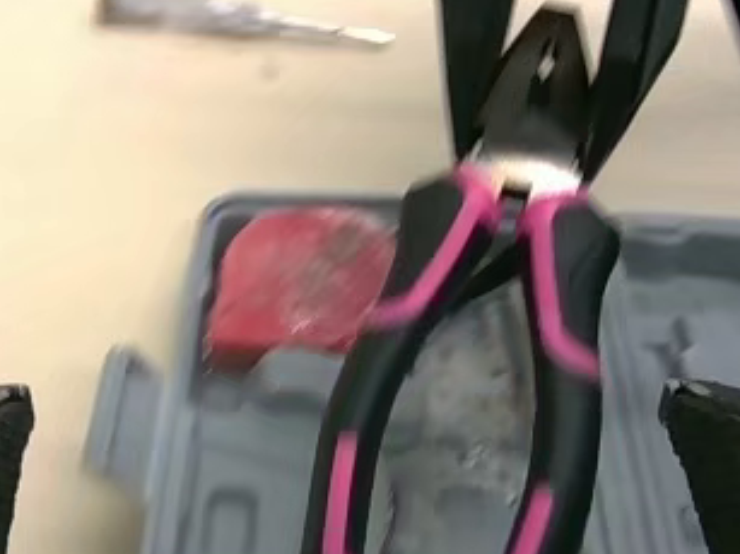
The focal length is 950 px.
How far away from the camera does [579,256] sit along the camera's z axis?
0.205m

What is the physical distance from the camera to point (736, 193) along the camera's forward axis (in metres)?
0.360

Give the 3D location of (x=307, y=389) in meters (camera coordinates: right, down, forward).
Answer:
(-0.019, 0.032, 0.271)

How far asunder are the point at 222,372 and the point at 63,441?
0.051 m

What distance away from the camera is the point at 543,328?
0.198 m

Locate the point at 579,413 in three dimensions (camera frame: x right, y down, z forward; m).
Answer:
(0.040, 0.027, 0.187)

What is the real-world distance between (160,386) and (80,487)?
0.122 ft

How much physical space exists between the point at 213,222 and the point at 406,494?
11.2cm

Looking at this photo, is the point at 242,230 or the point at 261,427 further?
the point at 242,230

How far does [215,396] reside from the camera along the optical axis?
0.272 metres

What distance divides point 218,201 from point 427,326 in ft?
0.426

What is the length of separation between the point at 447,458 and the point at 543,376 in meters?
0.080

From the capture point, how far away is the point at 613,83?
0.724 ft

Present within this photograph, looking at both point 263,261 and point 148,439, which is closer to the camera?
point 148,439

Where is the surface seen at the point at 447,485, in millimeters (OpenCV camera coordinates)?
(20, 58, 261)

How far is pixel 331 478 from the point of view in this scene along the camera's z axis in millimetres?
181

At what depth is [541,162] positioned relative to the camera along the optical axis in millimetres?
222

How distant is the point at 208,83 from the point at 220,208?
0.099 m

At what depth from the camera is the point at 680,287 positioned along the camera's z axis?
0.314 meters

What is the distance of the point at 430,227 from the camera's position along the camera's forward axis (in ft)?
0.696
